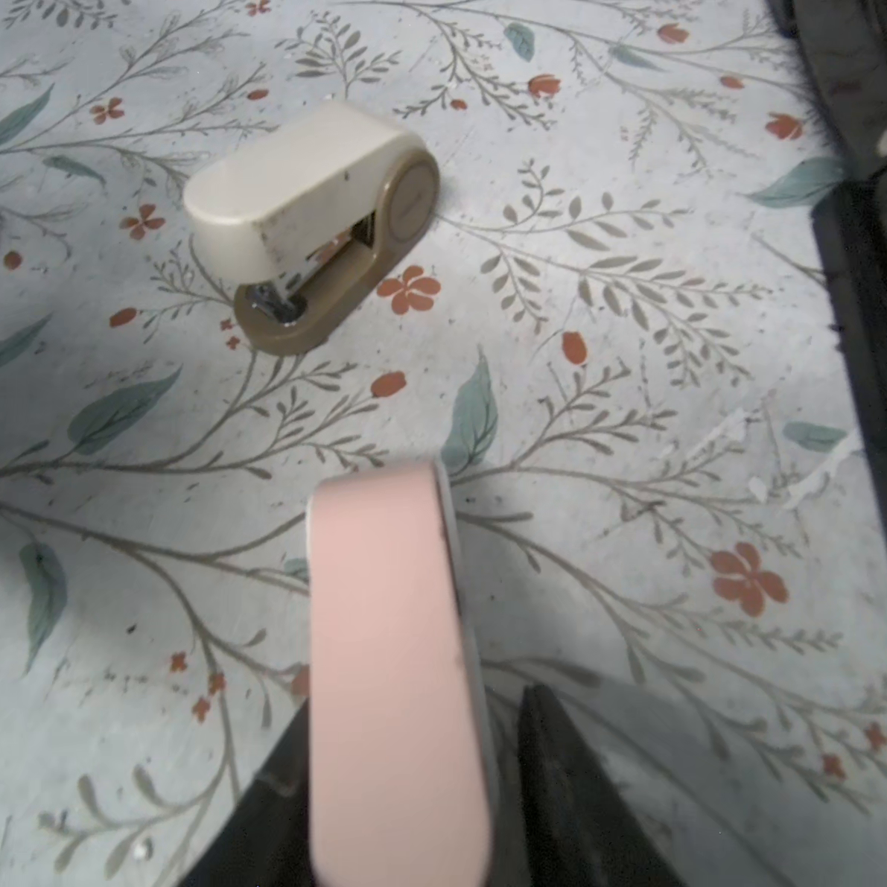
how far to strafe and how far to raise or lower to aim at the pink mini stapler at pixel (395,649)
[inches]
Left 0.2 inches, up 1.1 inches
